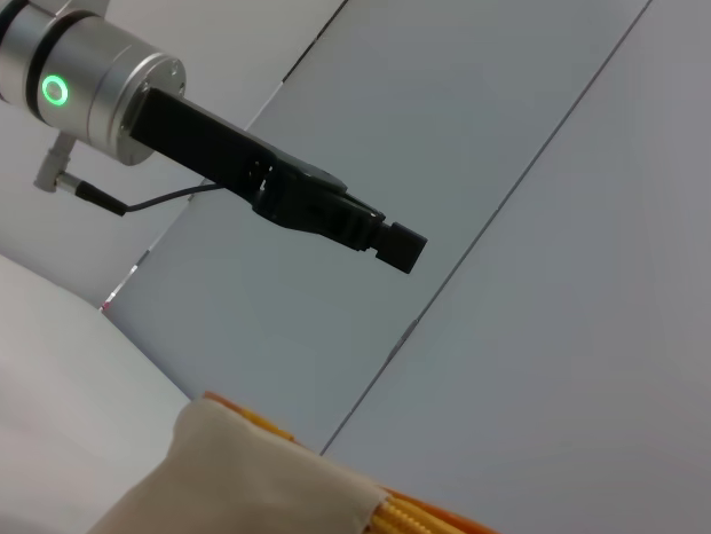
Let me know the depth of the surface at (515, 479). Tell me briefly.
The scene depth at the surface at (515, 479) is 582 mm.
Could you estimate how far the surface at (244, 155) is from the camera? Answer in a sentence.
Judging by eye, the surface at (244, 155) is 295 mm from the camera.
Measure the straight-line distance from the surface at (153, 238) to the surface at (290, 311). Answer in a sentence.
Measured in 3D, the distance from the surface at (153, 238) to the surface at (290, 311) is 273 mm.
How far into the scene is the surface at (162, 403), counting from the camera? Answer in a sentence.
Seen from the camera, the surface at (162, 403) lies at a depth of 655 mm.
Identify whichever of the surface at (153, 238) and the surface at (496, 473) lies farther from the camera. Answer in a sentence.
Of the surface at (153, 238) and the surface at (496, 473), the camera is farther from the surface at (153, 238).
